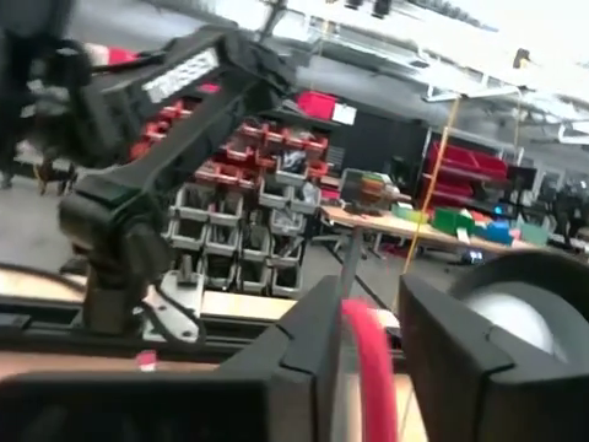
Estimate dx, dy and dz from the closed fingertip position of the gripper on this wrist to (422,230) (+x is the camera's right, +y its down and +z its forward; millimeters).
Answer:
(701, 32, 2062)

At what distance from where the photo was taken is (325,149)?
1956 millimetres

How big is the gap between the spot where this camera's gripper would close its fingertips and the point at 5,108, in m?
0.28

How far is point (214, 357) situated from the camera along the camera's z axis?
398 millimetres

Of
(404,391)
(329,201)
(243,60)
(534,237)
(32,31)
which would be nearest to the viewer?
(32,31)

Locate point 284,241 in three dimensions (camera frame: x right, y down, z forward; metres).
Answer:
(-0.048, 0.103, 2.030)

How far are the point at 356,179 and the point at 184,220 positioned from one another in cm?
108.3

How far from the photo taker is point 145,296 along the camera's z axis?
408mm

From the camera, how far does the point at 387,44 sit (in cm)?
435.5

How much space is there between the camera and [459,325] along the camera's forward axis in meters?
0.07

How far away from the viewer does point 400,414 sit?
363mm

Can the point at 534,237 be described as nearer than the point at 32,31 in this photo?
No

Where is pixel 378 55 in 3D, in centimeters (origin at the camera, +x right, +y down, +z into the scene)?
(94.7, -185.1, 437.3)

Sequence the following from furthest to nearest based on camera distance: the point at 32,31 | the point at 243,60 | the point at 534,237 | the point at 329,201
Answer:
the point at 534,237
the point at 329,201
the point at 243,60
the point at 32,31

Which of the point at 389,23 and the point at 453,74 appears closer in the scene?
the point at 389,23

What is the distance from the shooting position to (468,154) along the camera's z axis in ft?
13.71

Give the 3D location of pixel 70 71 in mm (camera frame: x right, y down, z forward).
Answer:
(-156, -104, 290)

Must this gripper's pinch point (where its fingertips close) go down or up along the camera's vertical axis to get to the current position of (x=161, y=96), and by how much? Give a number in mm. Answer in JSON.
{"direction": "up", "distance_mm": 132}

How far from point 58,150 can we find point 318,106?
72.66 inches

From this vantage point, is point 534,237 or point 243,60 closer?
point 243,60

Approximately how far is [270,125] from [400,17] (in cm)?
294.4

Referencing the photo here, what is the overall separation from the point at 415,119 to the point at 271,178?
124.28 inches

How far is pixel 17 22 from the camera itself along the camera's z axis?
264mm

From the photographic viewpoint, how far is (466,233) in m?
2.18

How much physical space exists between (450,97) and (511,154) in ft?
3.24

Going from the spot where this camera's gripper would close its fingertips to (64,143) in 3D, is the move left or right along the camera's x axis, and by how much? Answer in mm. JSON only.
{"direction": "left", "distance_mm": 190}

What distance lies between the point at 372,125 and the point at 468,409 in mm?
4540
